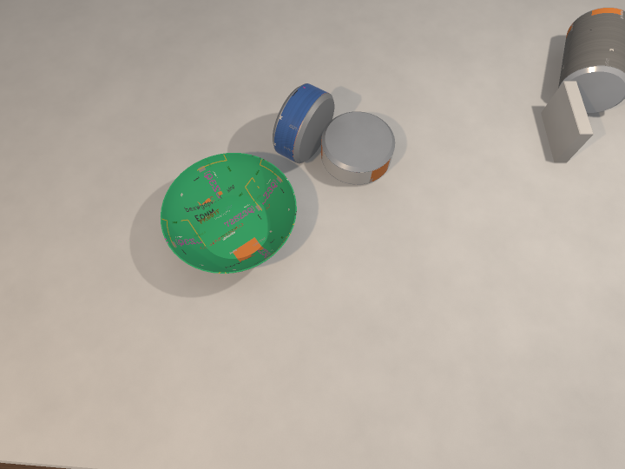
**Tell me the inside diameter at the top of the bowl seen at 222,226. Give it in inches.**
5.4 in

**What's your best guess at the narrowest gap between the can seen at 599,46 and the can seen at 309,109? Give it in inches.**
11.0 in

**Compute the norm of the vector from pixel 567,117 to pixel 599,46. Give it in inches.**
3.8 in

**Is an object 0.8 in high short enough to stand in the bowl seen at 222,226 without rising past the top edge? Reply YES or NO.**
YES

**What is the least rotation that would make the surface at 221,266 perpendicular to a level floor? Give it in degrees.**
39°

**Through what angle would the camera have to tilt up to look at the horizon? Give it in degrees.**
66°

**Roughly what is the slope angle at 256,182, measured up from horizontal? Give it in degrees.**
49°

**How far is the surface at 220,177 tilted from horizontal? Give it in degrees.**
51°

